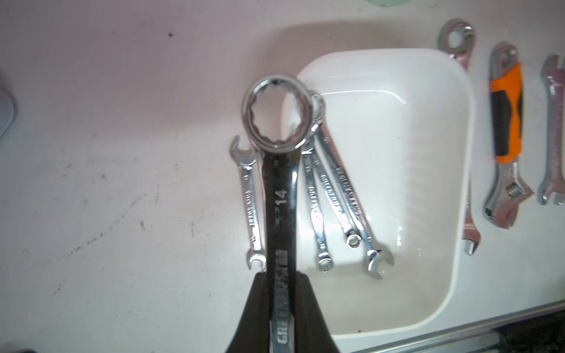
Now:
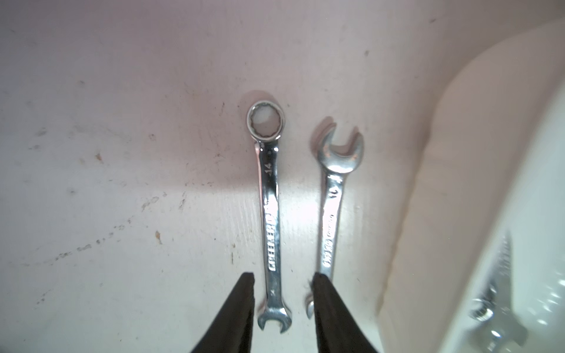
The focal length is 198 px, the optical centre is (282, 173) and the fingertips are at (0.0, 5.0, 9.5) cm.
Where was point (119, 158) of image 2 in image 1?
[116, 175]
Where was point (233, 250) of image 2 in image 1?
[192, 227]
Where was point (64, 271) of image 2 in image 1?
[76, 262]
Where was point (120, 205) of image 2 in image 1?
[117, 206]
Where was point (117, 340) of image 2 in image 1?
[114, 317]
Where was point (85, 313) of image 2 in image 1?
[90, 295]
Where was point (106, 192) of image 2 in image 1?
[107, 198]
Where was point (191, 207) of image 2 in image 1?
[162, 201]
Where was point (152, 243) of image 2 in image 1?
[138, 230]
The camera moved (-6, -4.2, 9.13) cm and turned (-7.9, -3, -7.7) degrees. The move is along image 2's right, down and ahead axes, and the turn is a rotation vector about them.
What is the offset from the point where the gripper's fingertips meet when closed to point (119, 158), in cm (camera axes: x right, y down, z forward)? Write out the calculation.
Same point in image 1: (116, 175)
Lens distortion: small
Without the rotation = (116, 175) rotated by (7.9, 3, 7.7) degrees = (134, 127)
Disparity in y = 127 - 158 = -31 px
Pixels from centre = 127 - 173 = -46 px
Depth = (focal length · move down - pixels from centre · move ahead) / disparity = (198 · (-4.2) - (-46) · 9.13) / (-31) = (-831.6 - (-419.98)) / (-31) = -411.62 / (-31) = 13.3 cm
Right of the camera = (x - centre x) · depth / focal length = (119 - 282) · 13.3 / 198 = -10.9 cm
Down from the camera = (y - centre y) · depth / focal length = (158 - 173) · 13.3 / 198 = -1.0 cm
From the fingertips = (right, down, depth) - fingertips = (-10.9, -1.0, 13.3) - (0.0, 5.0, 9.5) = (-10.9, -6.0, 3.8) cm
Between the fingers? no
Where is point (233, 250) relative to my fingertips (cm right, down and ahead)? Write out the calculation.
Same point in image 1: (192, 227)
Lens distortion: small
Without the rotation = (192, 227) rotated by (7.9, 3, 7.7) degrees = (202, 187)
Disparity in y = 187 - 250 = -63 px
Pixels from centre = 187 - 173 = 14 px
Depth = (focal length · move down - pixels from centre · move ahead) / disparity = (198 · (-4.2) - 14 · 9.13) / (-63) = (-831.6 - 127.82) / (-63) = -959.42 / (-63) = 15.2 cm
Right of the camera ≈ -3.8 cm
Down from the camera ≈ 5.5 cm
From the fingertips = (right, down, depth) - fingertips = (-3.8, 5.5, 15.2) - (0.0, 5.0, 9.5) = (-3.8, 0.5, 5.7) cm
Between the fingers? no
